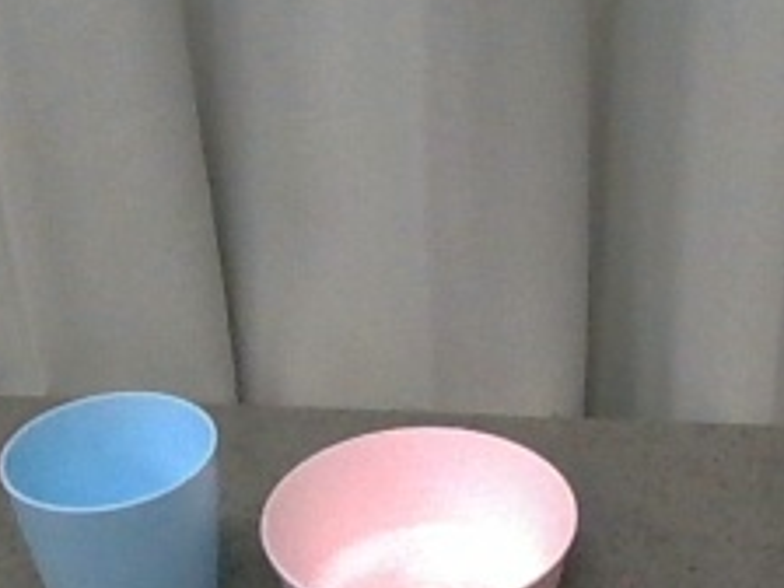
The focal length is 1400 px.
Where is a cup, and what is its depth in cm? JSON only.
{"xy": [106, 474], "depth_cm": 54.6}
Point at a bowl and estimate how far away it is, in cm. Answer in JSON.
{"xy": [418, 544], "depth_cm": 59.1}
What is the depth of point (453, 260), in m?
0.64
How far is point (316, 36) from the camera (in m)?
0.60
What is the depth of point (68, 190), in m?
0.64
